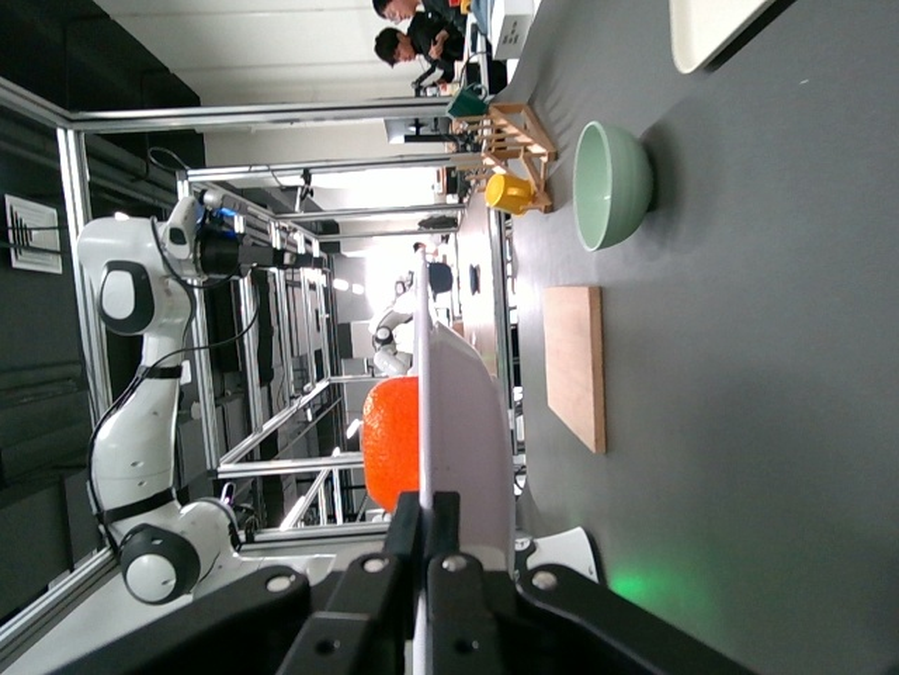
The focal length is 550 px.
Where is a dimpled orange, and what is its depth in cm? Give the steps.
Position in the image: (391, 404)
Edges: (389, 378), (389, 511)
Span in the image = 511 - 378 = 133 px
Real span ≈ 5.6 cm
Distance = focal length × real span / span in the image = 550 × 5.6 / 133 = 23.2 cm
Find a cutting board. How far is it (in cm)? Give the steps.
Position in the image: (572, 308)
Edges: (571, 288), (577, 437)
Span in the image = √((577 - 571)² + (437 - 288)²) = 149 px
Real span ≈ 23.7 cm
Distance = focal length × real span / span in the image = 550 × 23.7 / 149 = 87.5 cm
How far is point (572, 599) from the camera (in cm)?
10.3
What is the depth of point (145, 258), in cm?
80.2
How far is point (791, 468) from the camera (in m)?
0.357
